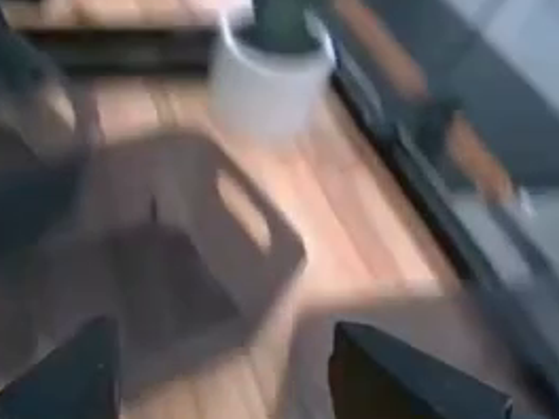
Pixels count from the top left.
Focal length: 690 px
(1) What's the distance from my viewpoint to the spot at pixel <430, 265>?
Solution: 20.8in.
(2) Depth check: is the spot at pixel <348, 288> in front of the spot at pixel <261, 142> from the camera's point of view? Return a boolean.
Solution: True
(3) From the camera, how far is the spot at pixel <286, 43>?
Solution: 21.6in.
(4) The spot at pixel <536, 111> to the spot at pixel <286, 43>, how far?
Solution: 76.8in.
